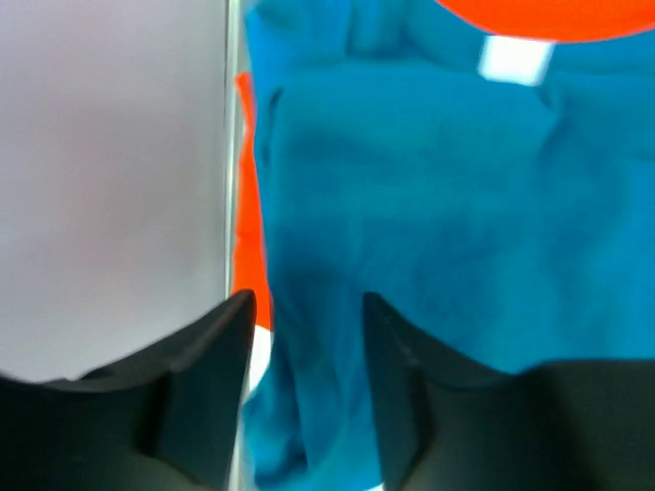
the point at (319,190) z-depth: 6.3 inches
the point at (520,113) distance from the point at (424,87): 1.7 inches
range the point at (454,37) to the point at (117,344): 10.2 inches
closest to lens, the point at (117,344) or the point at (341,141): the point at (341,141)
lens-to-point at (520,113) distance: 6.7 inches
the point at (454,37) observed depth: 7.0 inches
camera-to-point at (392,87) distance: 6.5 inches
